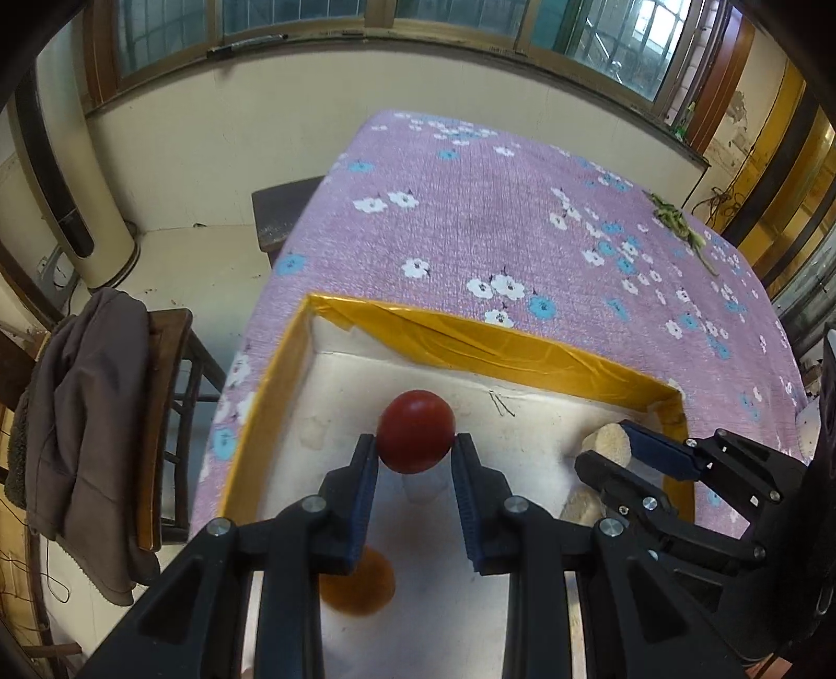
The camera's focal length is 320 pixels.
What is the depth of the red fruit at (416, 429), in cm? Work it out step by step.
True size ≈ 3.2 cm
Opposite edges: (389, 467), (440, 398)
Size in the image = √((440 − 389)² + (467 − 398)²) = 86 px
Depth = focal length × true size ÷ size in the image = 320 × 3.2 ÷ 86 = 11.9 cm
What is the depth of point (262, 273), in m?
1.143
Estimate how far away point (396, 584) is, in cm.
11.8
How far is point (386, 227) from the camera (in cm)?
23.1
